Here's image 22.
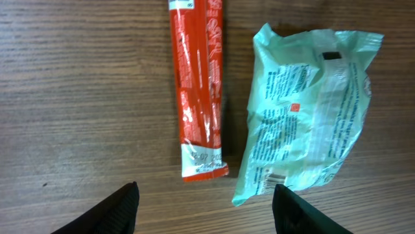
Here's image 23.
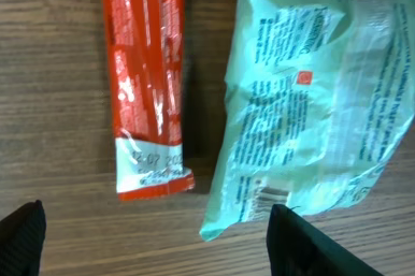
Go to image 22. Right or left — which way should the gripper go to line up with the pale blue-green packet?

right

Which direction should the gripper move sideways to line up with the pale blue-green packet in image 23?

right

